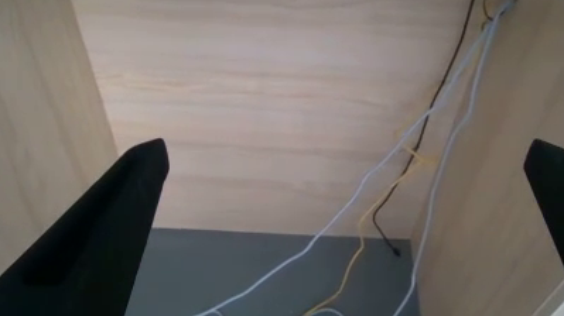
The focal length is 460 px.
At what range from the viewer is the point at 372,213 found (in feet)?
4.00

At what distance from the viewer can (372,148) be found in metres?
1.07

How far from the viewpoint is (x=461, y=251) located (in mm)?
916

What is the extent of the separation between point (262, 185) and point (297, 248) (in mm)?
224

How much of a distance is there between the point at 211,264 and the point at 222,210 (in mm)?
145

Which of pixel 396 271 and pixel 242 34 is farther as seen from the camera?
pixel 396 271

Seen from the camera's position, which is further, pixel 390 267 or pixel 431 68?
pixel 390 267

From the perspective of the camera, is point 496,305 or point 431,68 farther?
point 431,68

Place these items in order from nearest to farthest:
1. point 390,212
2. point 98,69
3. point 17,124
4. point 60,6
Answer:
point 17,124 → point 60,6 → point 98,69 → point 390,212

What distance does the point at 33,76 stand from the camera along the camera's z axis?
0.79 m

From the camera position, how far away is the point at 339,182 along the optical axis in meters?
1.16

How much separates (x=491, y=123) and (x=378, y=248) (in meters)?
0.57

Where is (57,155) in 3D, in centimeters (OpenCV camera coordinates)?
(-38.5, -0.2, 86.1)

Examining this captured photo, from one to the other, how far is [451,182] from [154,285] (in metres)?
0.77

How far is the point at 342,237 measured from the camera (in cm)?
130.1

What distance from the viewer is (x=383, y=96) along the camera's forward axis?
38.16 inches

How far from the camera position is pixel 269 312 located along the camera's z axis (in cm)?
117.1

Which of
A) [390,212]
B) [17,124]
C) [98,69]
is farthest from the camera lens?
[390,212]

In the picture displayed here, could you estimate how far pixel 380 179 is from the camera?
3.712ft

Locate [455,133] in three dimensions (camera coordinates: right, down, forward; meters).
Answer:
(0.368, -0.050, 0.968)

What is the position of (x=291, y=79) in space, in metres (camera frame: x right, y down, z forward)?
(0.026, -0.155, 0.962)

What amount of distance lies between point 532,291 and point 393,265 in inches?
23.86

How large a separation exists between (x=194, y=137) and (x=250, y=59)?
0.25 m
